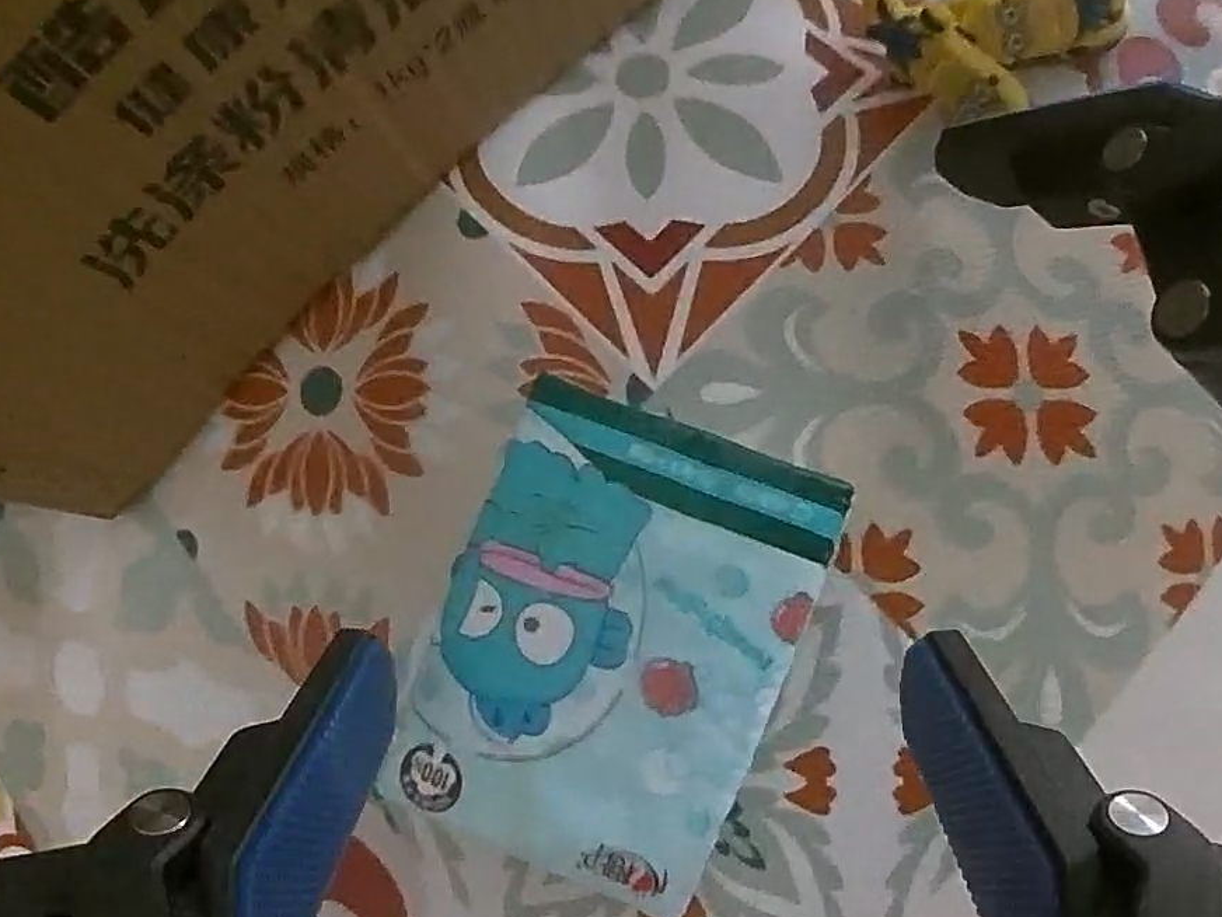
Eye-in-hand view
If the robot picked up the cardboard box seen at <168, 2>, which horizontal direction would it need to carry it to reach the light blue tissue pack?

right

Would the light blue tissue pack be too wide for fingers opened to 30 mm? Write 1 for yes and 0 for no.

1

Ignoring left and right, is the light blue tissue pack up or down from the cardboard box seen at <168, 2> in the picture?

down

